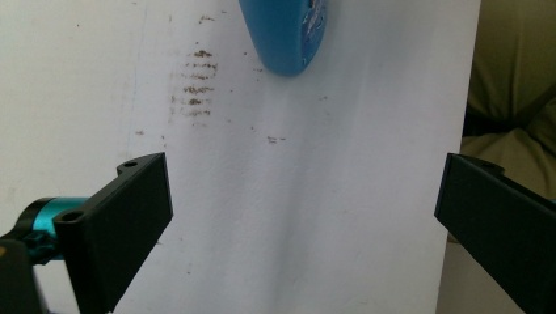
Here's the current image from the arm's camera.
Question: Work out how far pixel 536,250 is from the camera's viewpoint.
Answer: Estimated at 0.065m.

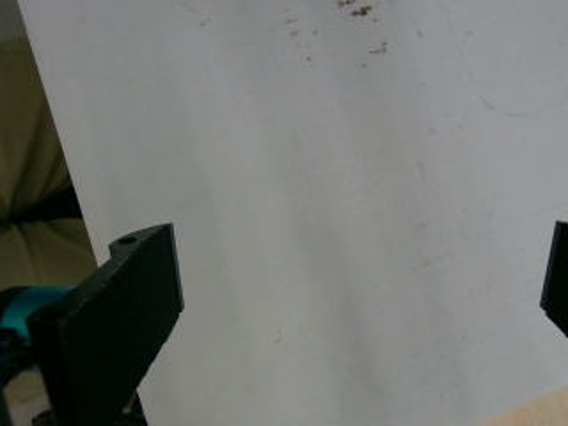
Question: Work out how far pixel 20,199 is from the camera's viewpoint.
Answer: Estimated at 0.463m.

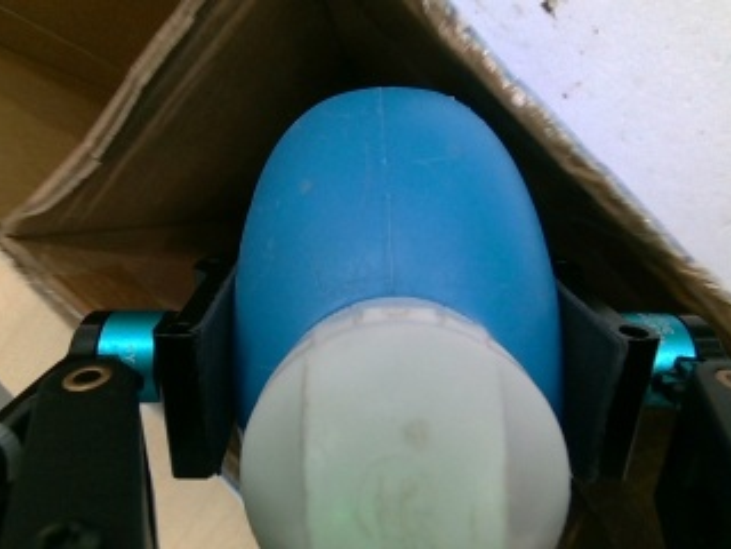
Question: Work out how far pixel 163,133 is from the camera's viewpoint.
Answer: Estimated at 0.121m.

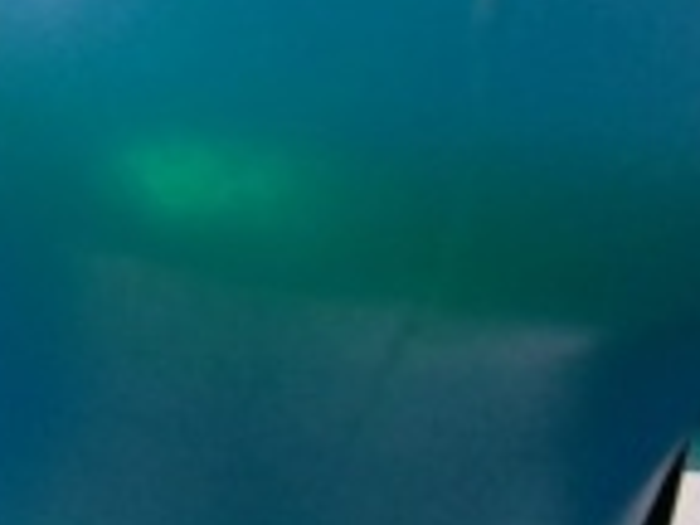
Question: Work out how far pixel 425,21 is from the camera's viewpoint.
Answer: Estimated at 0.041m.

